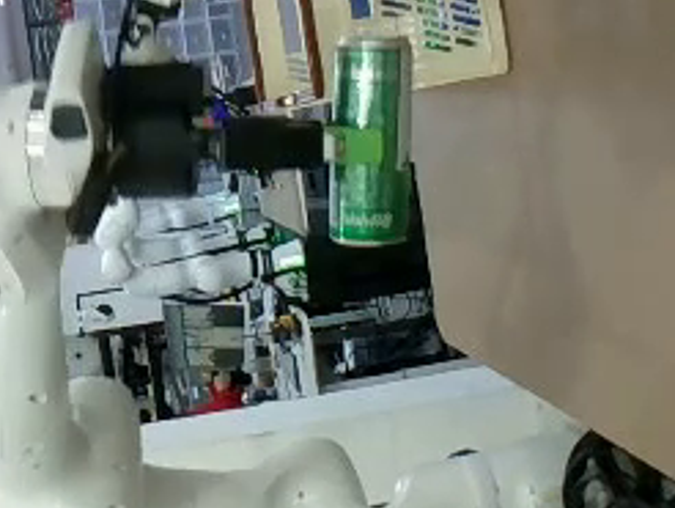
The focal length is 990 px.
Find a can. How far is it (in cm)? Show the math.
Location: (374, 64)
Opposite edges: (369, 246), (373, 37)
Apparent size = sqrt((373 - 369)**2 + (246 - 37)**2) = 209 px
True size ~ 13.3 cm
Depth = focal length * true size / apparent size = 990 * 13.3 / 209 = 63.0 cm
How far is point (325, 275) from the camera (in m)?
3.427
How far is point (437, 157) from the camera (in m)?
1.246
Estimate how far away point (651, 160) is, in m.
0.692
